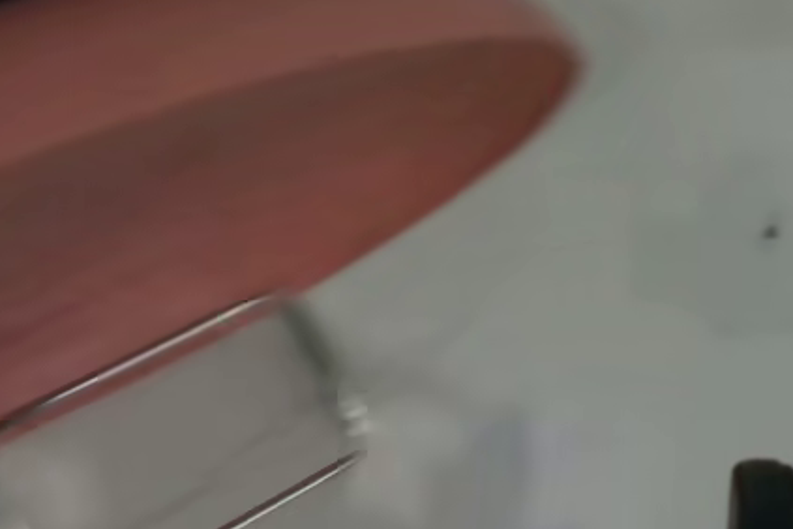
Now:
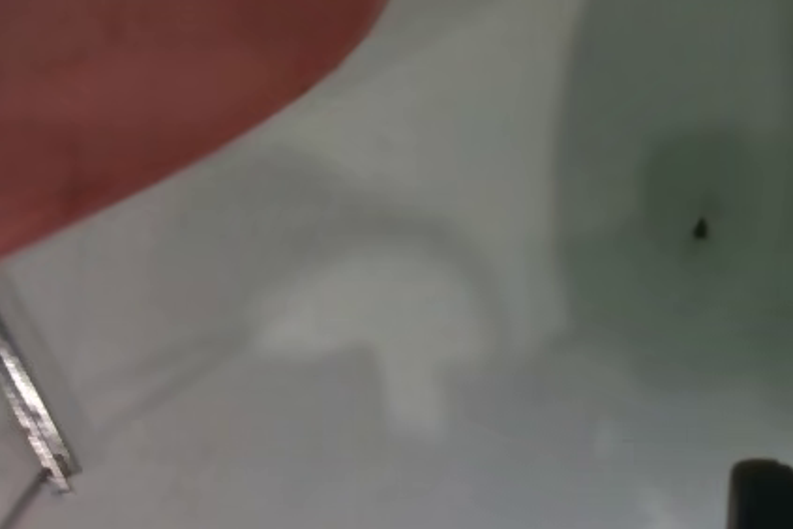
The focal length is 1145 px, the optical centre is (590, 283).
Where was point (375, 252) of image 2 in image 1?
[538, 276]
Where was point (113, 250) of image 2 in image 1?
[367, 288]
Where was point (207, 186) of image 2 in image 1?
[423, 240]
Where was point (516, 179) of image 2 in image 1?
[631, 216]
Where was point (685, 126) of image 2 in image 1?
[751, 167]
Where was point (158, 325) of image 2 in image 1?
[400, 337]
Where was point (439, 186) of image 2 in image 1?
[578, 226]
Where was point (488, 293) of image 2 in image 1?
[619, 300]
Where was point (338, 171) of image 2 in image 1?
[508, 222]
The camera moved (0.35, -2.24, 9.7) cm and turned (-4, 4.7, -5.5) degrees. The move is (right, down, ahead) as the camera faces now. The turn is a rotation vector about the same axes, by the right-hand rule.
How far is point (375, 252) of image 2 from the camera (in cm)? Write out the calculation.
Match in image 1: (538, 276)
Lens distortion: small
Corrected for the turn = (538, 276) rotated by (4, -4.7, 5.5) degrees = (448, 186)
Parallax in x = 448 - 375 = 73 px
Pixels from centre = 448 - 590 = -142 px
Depth = (focal length * move right - pixels from centre * move ahead) / parallax = (1145 * 0.35 - (-142) * 9.7) / 73 = (400.75 - (-1377.4)) / 73 = 1778.15 / 73 = 24.4 cm
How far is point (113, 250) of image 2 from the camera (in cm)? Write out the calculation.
Match in image 1: (367, 288)
Lens distortion: small
Corrected for the turn = (367, 288) rotated by (4, -4.7, 5.5) degrees = (271, 181)
Parallax in x = 271 - 113 = 158 px
Pixels from centre = 271 - 590 = -319 px
Depth = (focal length * move right - pixels from centre * move ahead) / parallax = (1145 * 0.35 - (-319) * 9.7) / 158 = (400.75 - (-3094.3)) / 158 = 3495.05 / 158 = 22.1 cm
